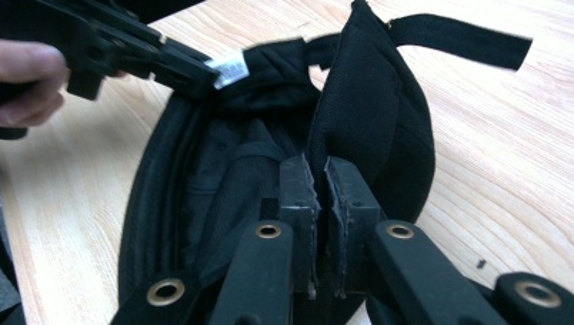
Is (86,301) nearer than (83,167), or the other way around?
(86,301)

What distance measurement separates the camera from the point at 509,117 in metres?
0.231

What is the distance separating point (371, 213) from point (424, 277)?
2.2cm

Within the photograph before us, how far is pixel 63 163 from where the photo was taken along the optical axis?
0.245m

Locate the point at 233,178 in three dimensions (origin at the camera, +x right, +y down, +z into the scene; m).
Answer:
(-0.033, 0.010, 0.190)

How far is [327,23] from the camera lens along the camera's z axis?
1.130 feet

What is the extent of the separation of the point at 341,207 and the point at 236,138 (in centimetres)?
15.5

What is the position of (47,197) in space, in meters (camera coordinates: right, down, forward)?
(-0.173, 0.025, 0.224)

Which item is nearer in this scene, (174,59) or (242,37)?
(174,59)

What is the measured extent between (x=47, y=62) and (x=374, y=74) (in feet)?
0.580

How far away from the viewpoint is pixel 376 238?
0.067 m

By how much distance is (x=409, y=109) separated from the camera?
14.2 centimetres

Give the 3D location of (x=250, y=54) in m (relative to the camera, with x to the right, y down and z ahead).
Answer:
(-0.025, -0.074, 0.213)

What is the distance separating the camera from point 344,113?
10.5cm

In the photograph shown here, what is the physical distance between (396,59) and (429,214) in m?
0.097

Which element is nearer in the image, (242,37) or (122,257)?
(122,257)

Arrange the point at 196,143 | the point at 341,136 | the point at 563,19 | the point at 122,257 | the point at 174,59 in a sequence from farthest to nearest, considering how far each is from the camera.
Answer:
1. the point at 563,19
2. the point at 196,143
3. the point at 174,59
4. the point at 122,257
5. the point at 341,136

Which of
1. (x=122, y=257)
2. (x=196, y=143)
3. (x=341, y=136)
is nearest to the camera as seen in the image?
(x=341, y=136)

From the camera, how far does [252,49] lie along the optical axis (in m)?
0.214

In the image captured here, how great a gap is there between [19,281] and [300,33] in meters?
0.313

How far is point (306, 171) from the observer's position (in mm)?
95

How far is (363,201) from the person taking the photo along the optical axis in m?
0.075

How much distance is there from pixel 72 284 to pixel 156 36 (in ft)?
0.533
